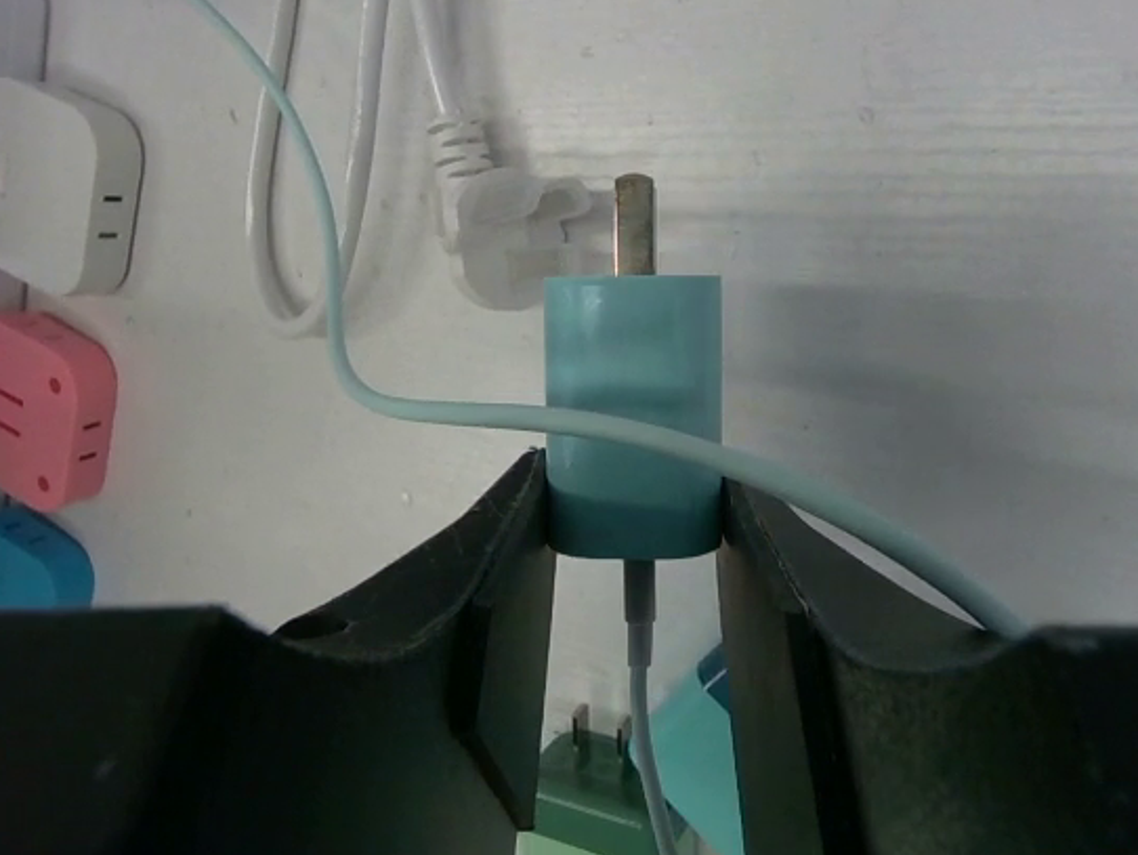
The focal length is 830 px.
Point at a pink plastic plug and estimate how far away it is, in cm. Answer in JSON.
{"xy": [43, 391], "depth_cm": 28.5}
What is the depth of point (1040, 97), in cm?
15.8
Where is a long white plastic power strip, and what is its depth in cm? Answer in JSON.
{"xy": [1, 5], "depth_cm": 27.6}
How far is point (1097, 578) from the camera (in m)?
0.17
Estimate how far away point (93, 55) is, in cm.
27.6
